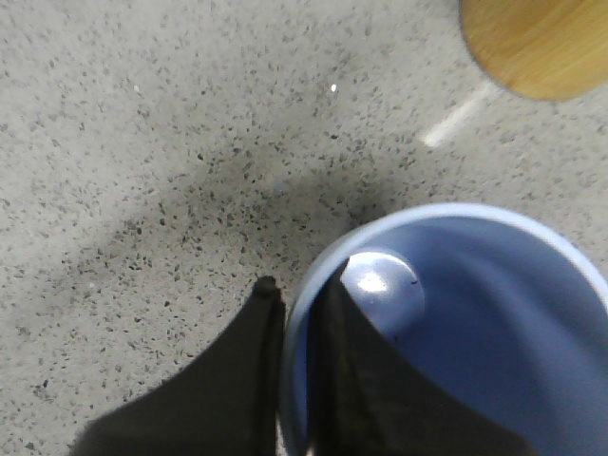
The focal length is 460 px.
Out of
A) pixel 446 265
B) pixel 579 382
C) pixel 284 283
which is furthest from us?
pixel 284 283

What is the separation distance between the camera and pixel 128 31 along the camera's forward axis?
21.5 cm

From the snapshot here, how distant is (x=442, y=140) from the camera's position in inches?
8.51

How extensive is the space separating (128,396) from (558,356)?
0.544ft

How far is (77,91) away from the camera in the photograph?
0.692 feet

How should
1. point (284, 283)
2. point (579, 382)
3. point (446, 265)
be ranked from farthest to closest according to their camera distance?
1. point (284, 283)
2. point (446, 265)
3. point (579, 382)

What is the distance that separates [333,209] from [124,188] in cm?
9.4

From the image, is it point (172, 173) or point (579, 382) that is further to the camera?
point (172, 173)

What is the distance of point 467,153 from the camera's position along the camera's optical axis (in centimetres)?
21.6

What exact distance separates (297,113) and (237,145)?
3.2 centimetres

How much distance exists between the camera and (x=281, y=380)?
10.2cm

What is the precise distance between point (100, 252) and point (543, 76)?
0.203 meters

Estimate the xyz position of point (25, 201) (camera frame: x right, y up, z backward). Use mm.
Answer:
(-122, 2, -205)

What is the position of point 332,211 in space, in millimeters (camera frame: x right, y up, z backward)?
(13, -2, -211)

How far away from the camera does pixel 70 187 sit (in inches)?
8.14

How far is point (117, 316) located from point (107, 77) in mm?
107

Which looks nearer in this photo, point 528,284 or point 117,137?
point 528,284

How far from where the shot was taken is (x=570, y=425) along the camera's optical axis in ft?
0.381

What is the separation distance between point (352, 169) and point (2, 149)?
0.511ft

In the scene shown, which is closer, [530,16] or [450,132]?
[530,16]

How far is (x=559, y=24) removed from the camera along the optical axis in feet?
0.543

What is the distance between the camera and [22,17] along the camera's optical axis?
213 mm

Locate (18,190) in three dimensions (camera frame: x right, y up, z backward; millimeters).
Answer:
(-125, 7, -206)
